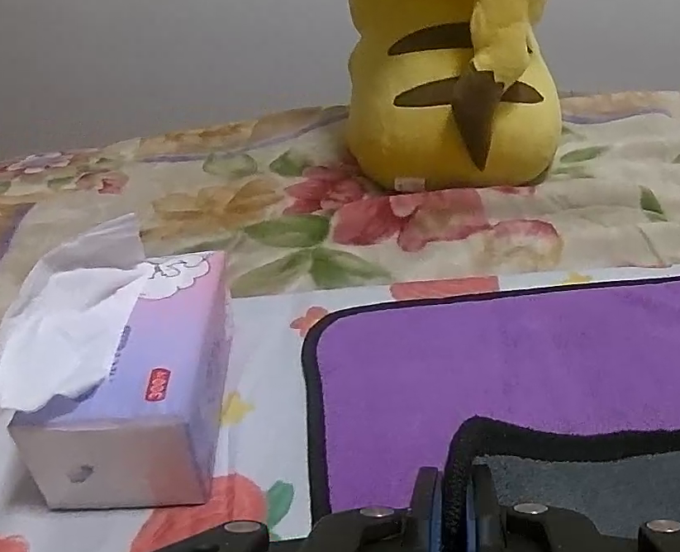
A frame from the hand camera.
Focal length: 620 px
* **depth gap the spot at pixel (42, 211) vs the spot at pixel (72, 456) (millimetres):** 396
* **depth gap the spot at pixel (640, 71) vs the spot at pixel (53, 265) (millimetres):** 1283
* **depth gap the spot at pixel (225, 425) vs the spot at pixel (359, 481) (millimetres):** 47
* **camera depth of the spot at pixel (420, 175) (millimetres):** 616
